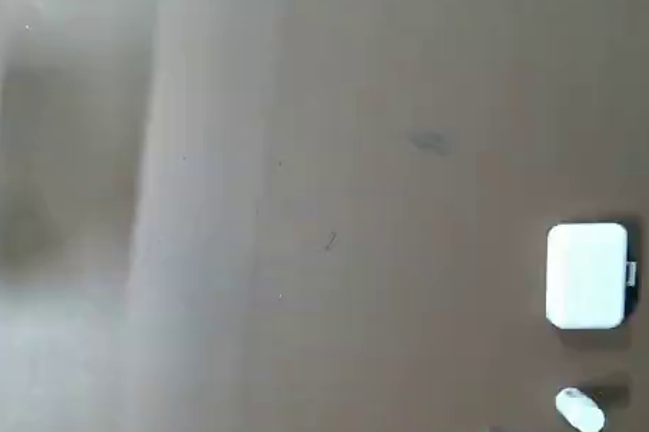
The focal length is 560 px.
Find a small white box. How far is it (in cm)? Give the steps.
Pixel: (589, 268)
Edges: (590, 223), (590, 328)
Size in the image = 328 - 223 = 105 px
Actual size: about 10.7 cm
Depth = focal length * actual size / size in the image = 560 * 10.7 / 105 = 57.1 cm
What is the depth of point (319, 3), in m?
0.563
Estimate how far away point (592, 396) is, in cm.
61.3
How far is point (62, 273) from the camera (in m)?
0.611
